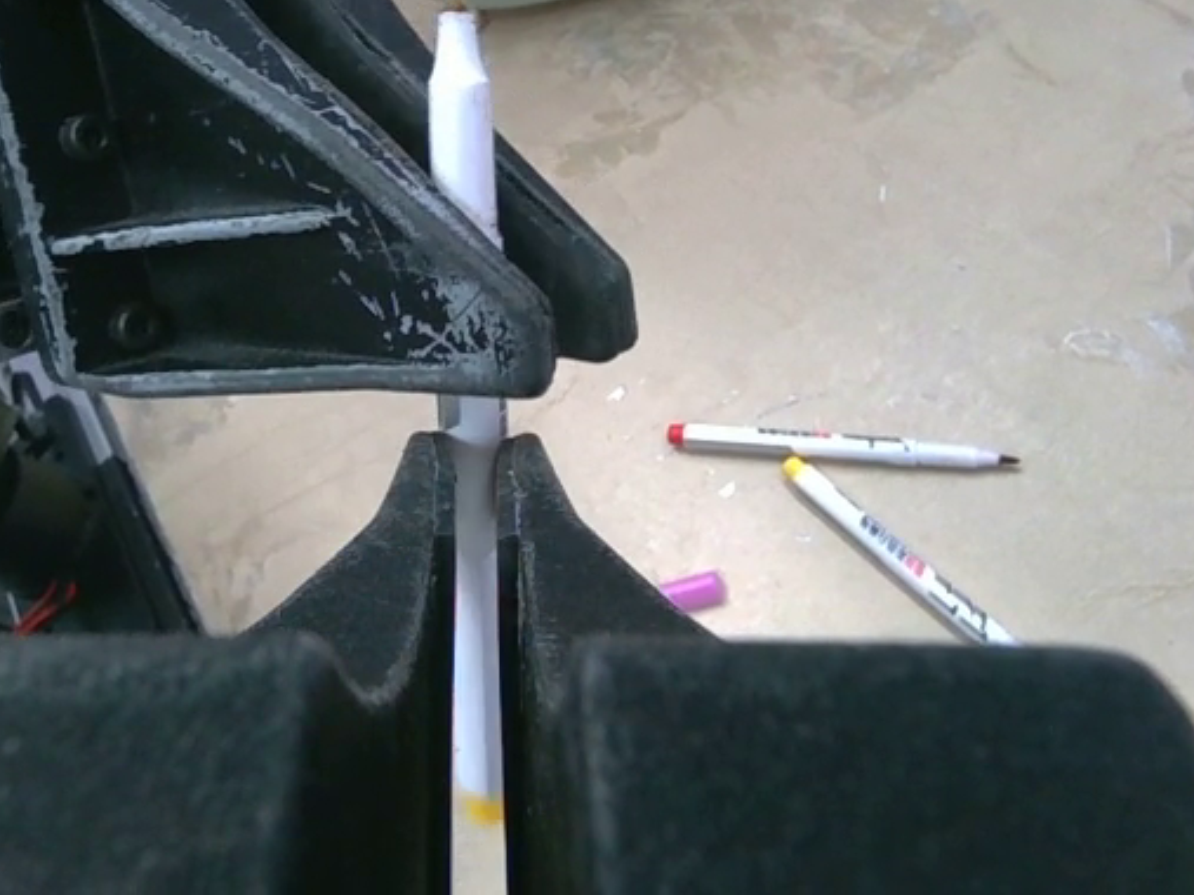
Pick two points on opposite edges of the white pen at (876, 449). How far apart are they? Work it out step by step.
Physical size ≈ 13.5 cm
Edges: (667, 435), (1019, 460)
Apparent size = sqrt((1019 - 667)^2 + (460 - 435)^2) = 353 px
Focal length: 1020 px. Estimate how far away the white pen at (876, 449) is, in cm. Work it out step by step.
Distance from the camera = focal length * physical size / apparent size = 1020 * 13.5 / 353 = 39.0 cm
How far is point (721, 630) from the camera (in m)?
0.39
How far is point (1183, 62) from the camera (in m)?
0.43
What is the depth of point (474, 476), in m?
0.12
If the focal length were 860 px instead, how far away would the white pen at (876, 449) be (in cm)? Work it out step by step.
Distance from the camera = focal length * physical size / apparent size = 860 * 13.5 / 353 = 32.9 cm
